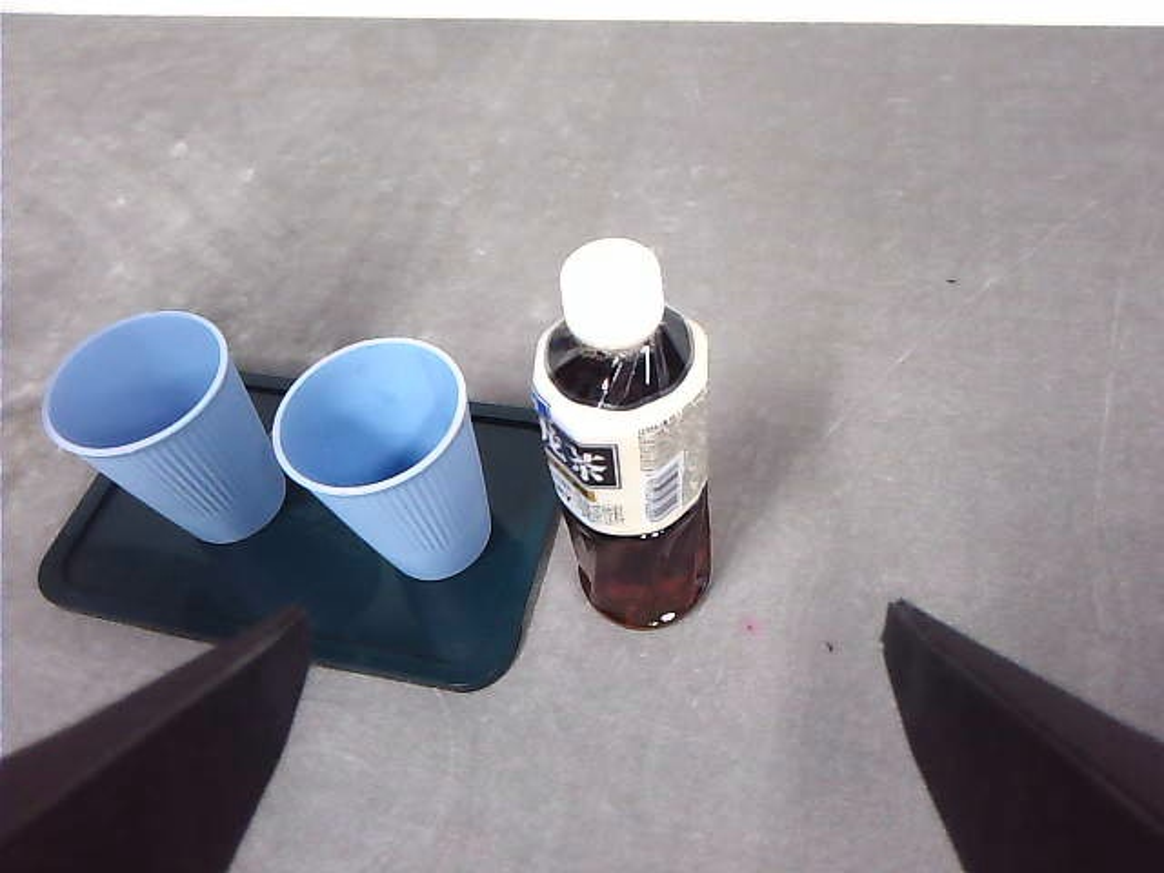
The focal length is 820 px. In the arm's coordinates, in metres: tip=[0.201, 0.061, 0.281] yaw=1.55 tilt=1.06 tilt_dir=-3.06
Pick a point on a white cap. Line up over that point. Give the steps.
White cap: pixel (612, 280)
Going straight down, the gripper lands: below the picture
Offset right in the picture ≈ -0.005 m
Offset up in the picture ≈ 0.137 m
Picture right, in the arm's axes = (cos(yaw), sin(yaw)) = (cos(1.55), sin(1.55)) = (0.021, 1.000)
Picture up, in the arm's axes = (-sin(yaw), cos(yaw)) = (-1.000, 0.021)
Move = offset right × picture right + offset up × picture up = -0.005 × (0.021, 1.000) + 0.137 × (-1.000, 0.021) = (-0.137, -0.002) m
New position = tip + move = (0.201, 0.061) + (-0.137, -0.002) = (0.064, 0.059) m
Length of the move = √((-0.137)² + (-0.002)²) = 0.137 m
Lined up before moving (within 0.02 m)? 0.137 ≥ 0.02, so no
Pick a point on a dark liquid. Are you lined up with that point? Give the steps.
Dark liquid: pixel (644, 581)
Going straight down, the gripper lands: below the picture
Offset right in the picture ≈ -0.012 m
Offset up in the picture ≈ 0.119 m
Picture right, in the arm's axes = (cos(yaw), sin(yaw)) = (cos(1.55), sin(1.55)) = (0.021, 1.000)
Picture up, in the arm's axes = (-sin(yaw), cos(yaw)) = (-1.000, 0.021)
Move = offset right × picture right + offset up × picture up = -0.012 × (0.021, 1.000) + 0.119 × (-1.000, 0.021) = (-0.119, -0.010) m
New position = tip + move = (0.201, 0.061) + (-0.119, -0.010) = (0.082, 0.051) m
Length of the move = √((-0.119)² + (-0.010)²) = 0.119 m
Lined up (within 0.02 m)? 0.119 ≥ 0.02, so no
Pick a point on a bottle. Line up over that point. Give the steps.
Bottle: pixel (621, 368)
Going straight down, the gripper lands: below the picture
Offset right in the picture ≈ -0.006 m
Offset up in the picture ≈ 0.124 m
Picture right, in the arm's axes = (cos(yaw), sin(yaw)) = (cos(1.55), sin(1.55)) = (0.021, 1.000)
Picture up, in the arm's axes = (-sin(yaw), cos(yaw)) = (-1.000, 0.021)
Move = offset right × picture right + offset up × picture up = -0.006 × (0.021, 1.000) + 0.124 × (-1.000, 0.021) = (-0.124, -0.003) m
New position = tip + move = (0.201, 0.061) + (-0.124, -0.003) = (0.077, 0.058) m
Length of the move = √((-0.124)² + (-0.003)²) = 0.124 m
Lined up before moving (within 0.02 m)? 0.124 ≥ 0.02, so no
